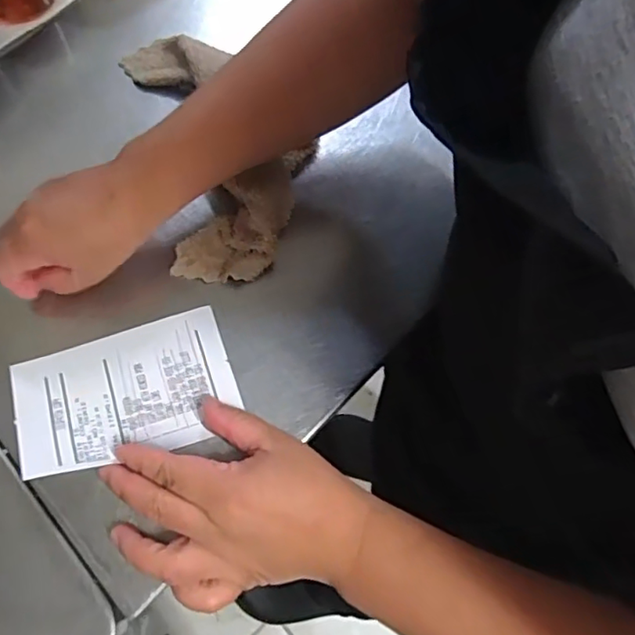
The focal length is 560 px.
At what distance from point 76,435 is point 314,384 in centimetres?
14.6

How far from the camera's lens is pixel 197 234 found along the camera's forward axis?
36.3 centimetres

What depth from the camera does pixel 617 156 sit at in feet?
0.654

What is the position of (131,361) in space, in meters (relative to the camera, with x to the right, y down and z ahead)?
(-0.120, 0.026, 0.336)

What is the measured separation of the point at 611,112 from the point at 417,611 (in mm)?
222

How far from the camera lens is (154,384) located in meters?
0.336

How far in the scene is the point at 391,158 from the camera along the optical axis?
0.405 m

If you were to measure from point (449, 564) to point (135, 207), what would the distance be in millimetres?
236

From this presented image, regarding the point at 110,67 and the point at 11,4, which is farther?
the point at 110,67

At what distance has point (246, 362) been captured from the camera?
1.142 ft

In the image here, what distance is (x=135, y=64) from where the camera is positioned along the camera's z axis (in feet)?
1.332

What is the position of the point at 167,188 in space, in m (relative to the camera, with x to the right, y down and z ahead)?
(-0.090, -0.076, 0.306)

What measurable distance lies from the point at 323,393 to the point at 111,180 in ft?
0.584

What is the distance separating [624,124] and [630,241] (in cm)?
3.7

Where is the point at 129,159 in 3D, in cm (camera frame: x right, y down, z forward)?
(-11.2, -9.3, 30.2)

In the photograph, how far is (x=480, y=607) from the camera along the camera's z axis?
0.275 m

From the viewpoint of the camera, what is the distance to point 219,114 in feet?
0.979

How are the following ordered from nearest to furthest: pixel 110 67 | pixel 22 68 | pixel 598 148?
1. pixel 598 148
2. pixel 22 68
3. pixel 110 67

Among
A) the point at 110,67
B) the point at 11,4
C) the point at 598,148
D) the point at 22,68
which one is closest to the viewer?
the point at 598,148

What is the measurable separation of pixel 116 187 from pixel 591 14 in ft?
0.743

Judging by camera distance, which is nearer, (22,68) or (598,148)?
(598,148)

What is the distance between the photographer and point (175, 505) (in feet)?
0.965

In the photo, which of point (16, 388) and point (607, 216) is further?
point (16, 388)
